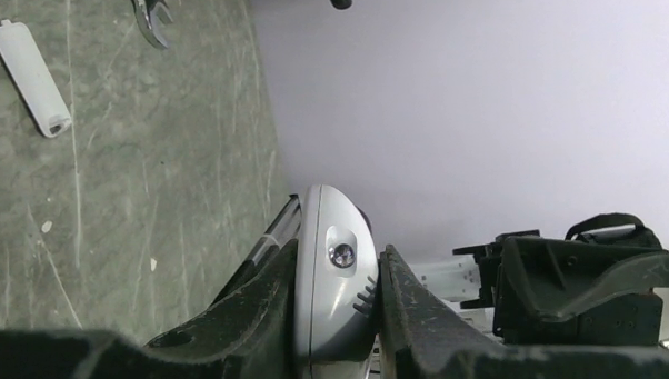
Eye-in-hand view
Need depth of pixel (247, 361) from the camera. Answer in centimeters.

6.9 centimeters

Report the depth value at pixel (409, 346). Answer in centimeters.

7.1 centimeters

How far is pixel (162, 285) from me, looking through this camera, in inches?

14.9 inches

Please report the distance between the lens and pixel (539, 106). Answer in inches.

28.8 inches

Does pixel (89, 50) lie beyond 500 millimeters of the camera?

Nope

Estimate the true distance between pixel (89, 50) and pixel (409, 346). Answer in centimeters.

33.3 centimeters

